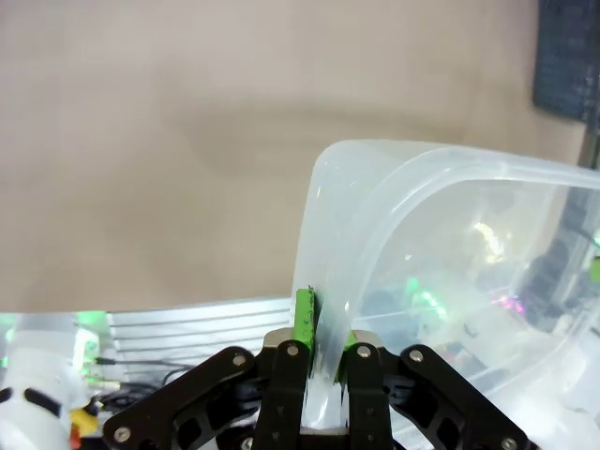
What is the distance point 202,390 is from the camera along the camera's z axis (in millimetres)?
89

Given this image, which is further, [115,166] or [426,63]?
[426,63]

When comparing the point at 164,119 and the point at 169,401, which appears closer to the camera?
the point at 169,401

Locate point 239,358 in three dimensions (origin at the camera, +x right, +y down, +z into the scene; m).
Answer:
(-0.020, 0.042, 0.104)

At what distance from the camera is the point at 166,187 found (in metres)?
0.308

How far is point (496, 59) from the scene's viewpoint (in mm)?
378

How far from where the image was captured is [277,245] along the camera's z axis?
15.04 inches

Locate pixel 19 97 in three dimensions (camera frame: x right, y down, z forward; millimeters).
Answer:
(-253, -120, 213)

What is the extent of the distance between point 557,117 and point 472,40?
0.288 metres

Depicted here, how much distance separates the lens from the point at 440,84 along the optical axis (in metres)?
0.366

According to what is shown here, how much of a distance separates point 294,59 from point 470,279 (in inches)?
10.17

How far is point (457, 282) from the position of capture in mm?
264

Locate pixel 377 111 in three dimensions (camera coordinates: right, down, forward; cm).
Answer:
(8.5, -13.1, 35.3)

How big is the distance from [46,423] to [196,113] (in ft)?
1.345

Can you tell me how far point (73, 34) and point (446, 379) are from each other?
34.6 cm

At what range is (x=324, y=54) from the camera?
1.001 feet

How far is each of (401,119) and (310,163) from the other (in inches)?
4.82

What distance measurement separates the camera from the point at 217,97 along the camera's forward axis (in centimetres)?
28.9

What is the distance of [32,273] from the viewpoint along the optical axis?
0.934 feet

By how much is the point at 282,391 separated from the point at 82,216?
0.292 meters

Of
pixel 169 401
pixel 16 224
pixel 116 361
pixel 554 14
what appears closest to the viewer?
pixel 169 401

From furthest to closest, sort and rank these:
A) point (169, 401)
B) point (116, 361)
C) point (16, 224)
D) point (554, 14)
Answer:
point (116, 361)
point (554, 14)
point (16, 224)
point (169, 401)

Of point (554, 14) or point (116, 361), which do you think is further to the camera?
point (116, 361)
